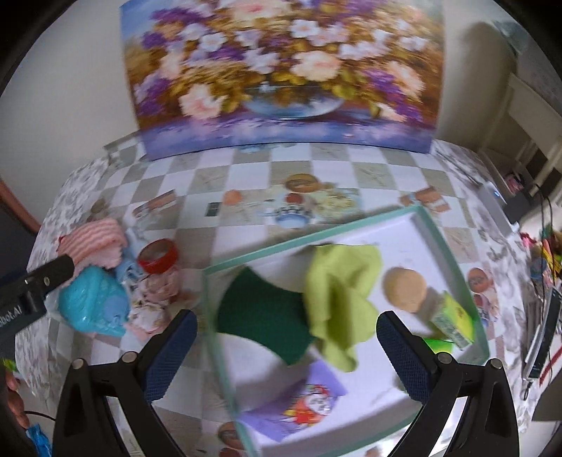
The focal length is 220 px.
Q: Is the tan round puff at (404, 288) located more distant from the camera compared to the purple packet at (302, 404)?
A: Yes.
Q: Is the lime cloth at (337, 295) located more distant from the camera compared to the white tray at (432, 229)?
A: No.
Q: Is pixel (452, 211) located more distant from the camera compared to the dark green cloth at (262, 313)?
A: Yes.
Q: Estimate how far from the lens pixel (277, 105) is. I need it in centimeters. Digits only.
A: 30.3
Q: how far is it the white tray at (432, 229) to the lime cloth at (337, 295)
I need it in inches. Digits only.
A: 6.6
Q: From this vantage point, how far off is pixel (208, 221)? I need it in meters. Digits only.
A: 0.285
